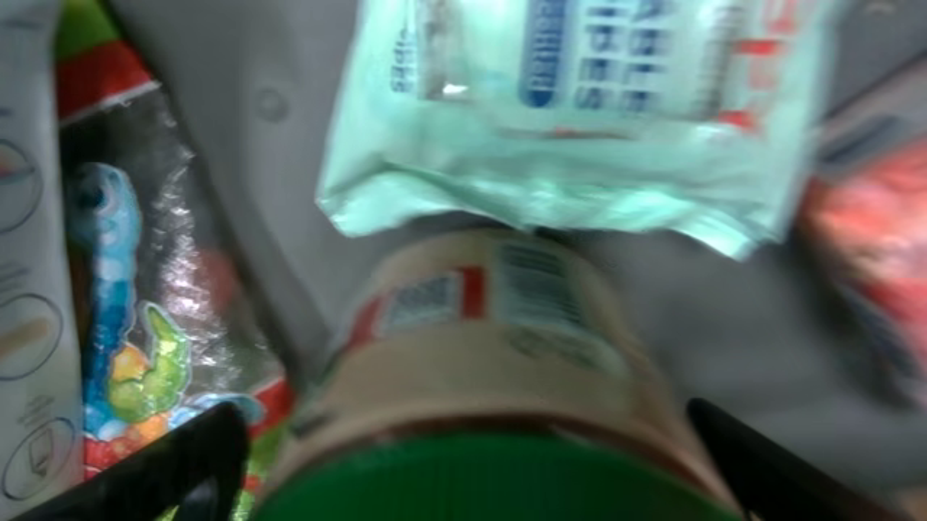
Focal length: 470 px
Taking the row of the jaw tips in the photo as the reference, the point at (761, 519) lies below it.
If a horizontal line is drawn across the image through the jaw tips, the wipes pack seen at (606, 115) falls above it.
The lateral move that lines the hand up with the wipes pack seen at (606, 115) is 0.8 in to the right.
